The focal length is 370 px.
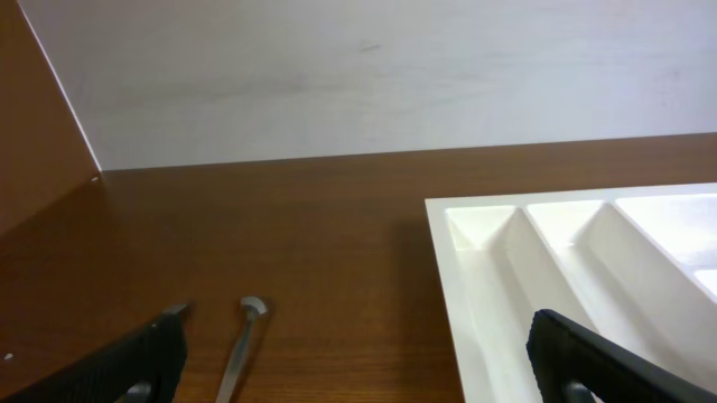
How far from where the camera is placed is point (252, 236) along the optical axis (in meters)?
0.438

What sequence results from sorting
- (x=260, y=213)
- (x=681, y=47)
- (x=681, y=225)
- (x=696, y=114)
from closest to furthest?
(x=681, y=225)
(x=260, y=213)
(x=681, y=47)
(x=696, y=114)

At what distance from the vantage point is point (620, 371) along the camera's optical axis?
0.064m

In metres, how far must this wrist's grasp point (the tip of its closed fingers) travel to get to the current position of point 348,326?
0.226

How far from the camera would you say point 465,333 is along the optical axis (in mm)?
235

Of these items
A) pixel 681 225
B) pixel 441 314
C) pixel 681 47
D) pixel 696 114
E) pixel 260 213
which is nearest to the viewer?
pixel 441 314

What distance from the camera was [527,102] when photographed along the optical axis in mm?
563

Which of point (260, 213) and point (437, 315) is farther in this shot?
point (260, 213)

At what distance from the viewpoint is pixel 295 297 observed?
34.4 centimetres

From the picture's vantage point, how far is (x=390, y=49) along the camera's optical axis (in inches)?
21.17

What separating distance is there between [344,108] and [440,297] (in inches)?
14.23

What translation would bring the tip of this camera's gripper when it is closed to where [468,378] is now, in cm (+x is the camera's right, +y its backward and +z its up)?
(6.3, -11.3, -6.8)

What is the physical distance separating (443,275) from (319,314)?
0.387ft

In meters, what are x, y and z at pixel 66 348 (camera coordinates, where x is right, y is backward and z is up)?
(-0.256, -0.314, -0.128)

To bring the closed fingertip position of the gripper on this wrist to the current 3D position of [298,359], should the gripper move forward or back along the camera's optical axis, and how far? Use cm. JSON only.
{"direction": "forward", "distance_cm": 19.1}

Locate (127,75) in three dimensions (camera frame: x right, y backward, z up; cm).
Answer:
(-37.1, -57.3, 20.2)

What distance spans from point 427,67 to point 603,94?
273 millimetres

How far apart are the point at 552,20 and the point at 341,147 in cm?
36.1

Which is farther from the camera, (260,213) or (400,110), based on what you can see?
(400,110)

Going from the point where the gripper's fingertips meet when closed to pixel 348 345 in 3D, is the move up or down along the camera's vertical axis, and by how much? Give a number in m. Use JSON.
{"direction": "down", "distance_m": 0.082}

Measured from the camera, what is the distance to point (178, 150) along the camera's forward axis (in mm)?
630

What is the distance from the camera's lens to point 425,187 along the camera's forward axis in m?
0.503

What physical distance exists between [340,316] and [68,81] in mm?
601

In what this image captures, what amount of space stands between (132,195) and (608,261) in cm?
63.5

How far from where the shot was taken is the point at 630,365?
6.3 cm

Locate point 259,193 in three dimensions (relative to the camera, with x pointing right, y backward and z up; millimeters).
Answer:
(-148, -534, 14)

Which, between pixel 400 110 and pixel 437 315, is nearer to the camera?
pixel 437 315
